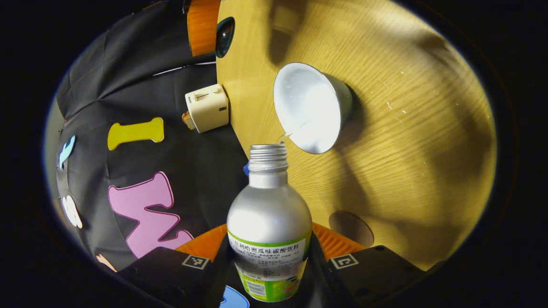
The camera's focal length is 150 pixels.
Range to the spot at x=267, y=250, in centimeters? 7.6 centimeters.
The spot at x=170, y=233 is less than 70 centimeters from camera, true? yes
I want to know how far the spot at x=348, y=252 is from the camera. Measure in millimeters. 73 millimeters or so.
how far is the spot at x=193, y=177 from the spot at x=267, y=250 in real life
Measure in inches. Straight line: 18.7 inches.
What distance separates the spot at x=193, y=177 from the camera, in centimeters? Around 46.3 centimeters.
